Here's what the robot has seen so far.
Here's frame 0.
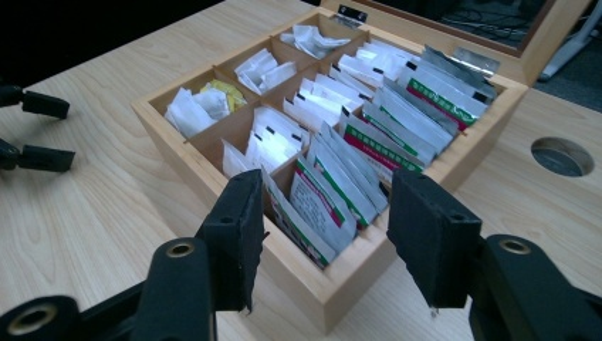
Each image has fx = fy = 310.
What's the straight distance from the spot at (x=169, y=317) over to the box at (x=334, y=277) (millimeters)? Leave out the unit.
116
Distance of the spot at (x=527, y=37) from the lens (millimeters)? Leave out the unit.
234
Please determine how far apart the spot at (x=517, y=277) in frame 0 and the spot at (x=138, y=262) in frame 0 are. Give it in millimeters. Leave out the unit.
263
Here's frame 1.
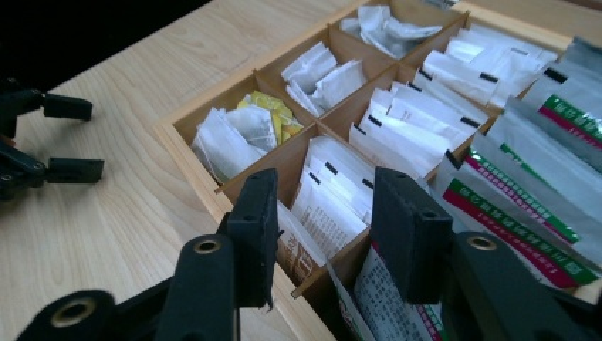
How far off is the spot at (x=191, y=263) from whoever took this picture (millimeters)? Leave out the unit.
63
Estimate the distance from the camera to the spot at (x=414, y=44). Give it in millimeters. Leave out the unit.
223
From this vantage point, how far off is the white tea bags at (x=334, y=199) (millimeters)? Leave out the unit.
170
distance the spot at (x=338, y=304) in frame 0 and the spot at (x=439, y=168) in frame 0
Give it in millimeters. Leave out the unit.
104
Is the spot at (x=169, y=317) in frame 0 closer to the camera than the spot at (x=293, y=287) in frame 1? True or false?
true
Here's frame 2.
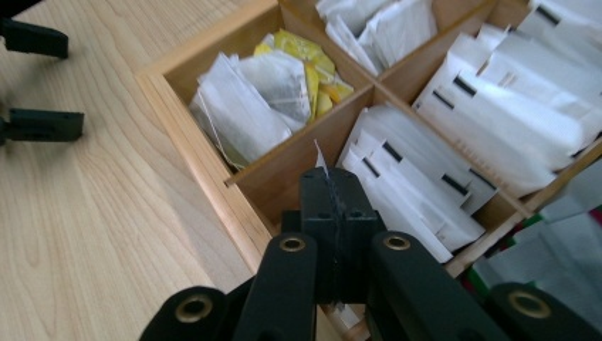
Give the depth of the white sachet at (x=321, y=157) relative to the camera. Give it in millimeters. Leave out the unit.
136
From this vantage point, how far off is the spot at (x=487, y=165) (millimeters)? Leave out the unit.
108
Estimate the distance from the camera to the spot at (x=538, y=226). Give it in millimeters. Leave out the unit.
82
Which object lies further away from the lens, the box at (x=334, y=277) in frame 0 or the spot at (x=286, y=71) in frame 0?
spot at (x=286, y=71) in frame 0
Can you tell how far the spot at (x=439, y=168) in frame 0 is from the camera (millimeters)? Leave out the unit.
194
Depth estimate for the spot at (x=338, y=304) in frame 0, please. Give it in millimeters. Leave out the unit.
175
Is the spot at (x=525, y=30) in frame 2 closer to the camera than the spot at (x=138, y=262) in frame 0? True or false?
true
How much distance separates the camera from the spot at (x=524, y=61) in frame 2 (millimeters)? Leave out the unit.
119
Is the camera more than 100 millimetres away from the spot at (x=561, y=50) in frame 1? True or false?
true
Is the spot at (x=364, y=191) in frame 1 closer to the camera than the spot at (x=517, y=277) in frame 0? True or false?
false
